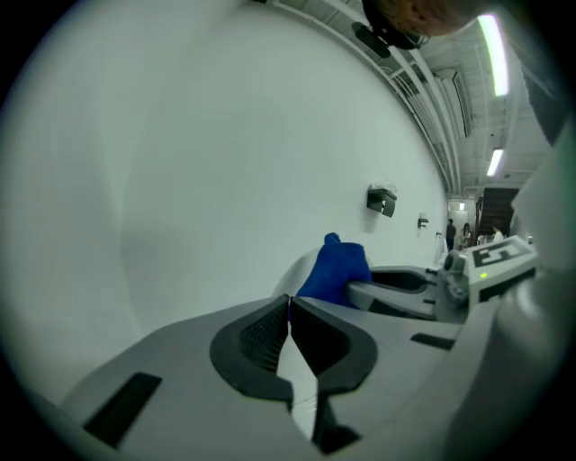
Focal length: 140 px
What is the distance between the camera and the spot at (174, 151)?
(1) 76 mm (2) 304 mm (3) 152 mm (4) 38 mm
2
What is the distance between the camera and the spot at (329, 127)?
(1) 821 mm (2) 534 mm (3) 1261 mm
2
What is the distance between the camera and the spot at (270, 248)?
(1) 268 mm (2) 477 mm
2
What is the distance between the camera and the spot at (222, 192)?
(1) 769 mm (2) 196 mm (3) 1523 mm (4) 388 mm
4
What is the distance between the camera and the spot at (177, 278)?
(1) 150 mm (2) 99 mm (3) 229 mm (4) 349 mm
4
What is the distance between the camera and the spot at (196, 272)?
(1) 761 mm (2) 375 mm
2
